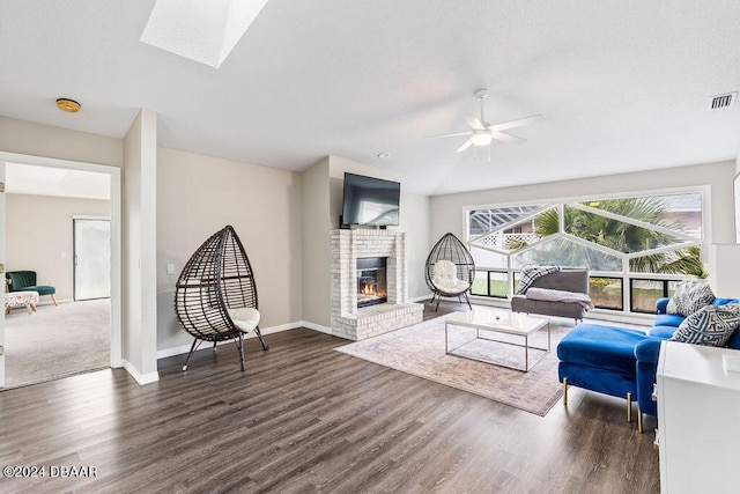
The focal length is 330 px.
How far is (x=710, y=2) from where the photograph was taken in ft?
7.23

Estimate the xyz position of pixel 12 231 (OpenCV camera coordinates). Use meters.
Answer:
(-7.72, -0.32, 7.03)

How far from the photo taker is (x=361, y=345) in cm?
427

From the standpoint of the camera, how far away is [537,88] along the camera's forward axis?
3303 millimetres

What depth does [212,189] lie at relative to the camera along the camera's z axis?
437 centimetres

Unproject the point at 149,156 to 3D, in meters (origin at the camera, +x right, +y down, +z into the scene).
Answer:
(-2.15, -0.88, 3.18)

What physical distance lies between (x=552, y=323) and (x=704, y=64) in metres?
3.78

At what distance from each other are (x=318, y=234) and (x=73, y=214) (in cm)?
689

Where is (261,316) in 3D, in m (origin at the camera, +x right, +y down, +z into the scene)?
(-1.59, 1.02, 4.79)

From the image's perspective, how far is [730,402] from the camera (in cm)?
138

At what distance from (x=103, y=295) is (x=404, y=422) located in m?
9.07

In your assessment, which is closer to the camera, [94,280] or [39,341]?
[39,341]

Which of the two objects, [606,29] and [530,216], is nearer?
[606,29]

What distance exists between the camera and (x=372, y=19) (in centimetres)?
248

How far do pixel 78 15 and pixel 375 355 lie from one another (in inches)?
153

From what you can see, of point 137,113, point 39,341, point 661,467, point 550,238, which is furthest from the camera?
point 550,238

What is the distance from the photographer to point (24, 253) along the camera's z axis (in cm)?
715

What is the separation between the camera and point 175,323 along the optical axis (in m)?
4.00

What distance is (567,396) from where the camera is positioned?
2746mm

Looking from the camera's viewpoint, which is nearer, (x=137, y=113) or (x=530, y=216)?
(x=137, y=113)

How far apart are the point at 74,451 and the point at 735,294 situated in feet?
12.5

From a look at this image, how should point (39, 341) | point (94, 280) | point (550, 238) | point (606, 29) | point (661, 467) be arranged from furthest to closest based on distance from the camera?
point (94, 280) → point (550, 238) → point (39, 341) → point (606, 29) → point (661, 467)

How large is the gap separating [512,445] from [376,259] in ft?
12.1
